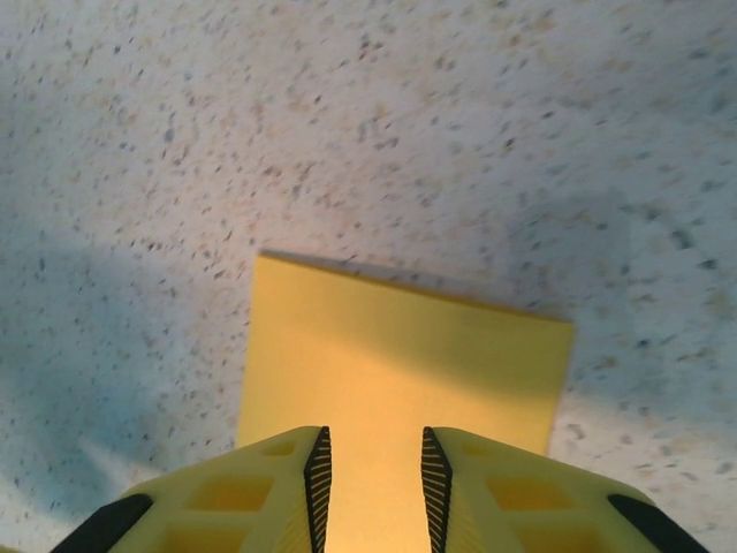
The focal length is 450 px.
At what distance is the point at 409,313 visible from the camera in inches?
5.00

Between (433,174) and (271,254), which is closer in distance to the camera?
(433,174)

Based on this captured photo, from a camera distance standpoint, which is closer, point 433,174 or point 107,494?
point 433,174

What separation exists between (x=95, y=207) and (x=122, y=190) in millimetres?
16

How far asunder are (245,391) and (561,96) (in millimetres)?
128

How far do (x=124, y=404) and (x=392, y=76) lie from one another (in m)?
0.15

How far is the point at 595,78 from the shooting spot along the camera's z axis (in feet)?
0.34

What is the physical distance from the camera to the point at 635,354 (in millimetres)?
107

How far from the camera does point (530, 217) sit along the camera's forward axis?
113 mm

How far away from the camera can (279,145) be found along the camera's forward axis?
5.43 inches

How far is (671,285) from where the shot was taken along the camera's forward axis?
0.10 meters

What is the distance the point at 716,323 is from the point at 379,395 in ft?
0.28

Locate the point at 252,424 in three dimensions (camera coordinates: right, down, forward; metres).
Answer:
(-0.040, 0.048, 0.152)

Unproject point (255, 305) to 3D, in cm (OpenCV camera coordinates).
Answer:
(-3.7, 0.8, 14.7)

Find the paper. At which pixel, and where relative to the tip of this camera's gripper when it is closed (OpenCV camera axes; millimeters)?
(403,358), offset (8, -12, 36)

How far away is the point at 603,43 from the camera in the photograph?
103 mm

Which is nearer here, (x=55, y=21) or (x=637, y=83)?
(x=637, y=83)

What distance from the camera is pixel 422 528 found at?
13.2 cm
